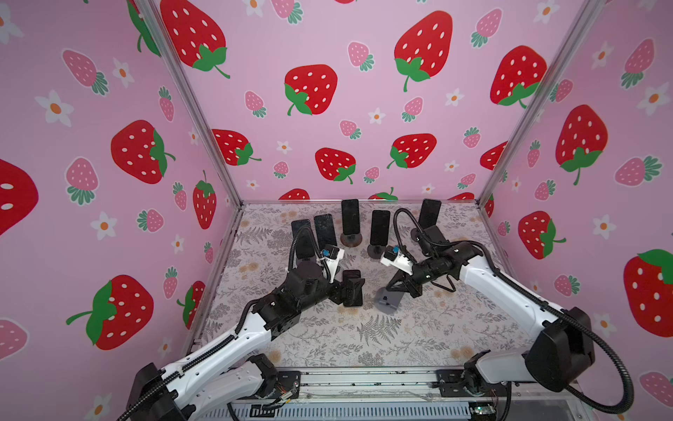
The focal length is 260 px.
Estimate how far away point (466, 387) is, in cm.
73.3
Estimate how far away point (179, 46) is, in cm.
77.0
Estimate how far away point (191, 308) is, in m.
0.916
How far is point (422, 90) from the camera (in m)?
0.884
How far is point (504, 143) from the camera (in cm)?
104.0
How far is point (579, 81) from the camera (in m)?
0.770
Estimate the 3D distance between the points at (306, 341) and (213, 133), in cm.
84.4
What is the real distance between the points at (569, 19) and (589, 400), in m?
0.969
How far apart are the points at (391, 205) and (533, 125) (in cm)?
61.5
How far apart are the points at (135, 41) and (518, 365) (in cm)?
120.0
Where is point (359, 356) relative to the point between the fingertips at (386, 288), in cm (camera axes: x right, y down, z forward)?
-7.8, 22.4, 4.3
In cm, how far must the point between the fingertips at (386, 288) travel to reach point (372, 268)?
24.2
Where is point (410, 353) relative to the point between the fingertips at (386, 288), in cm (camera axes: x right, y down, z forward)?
8.7, 22.0, 5.3
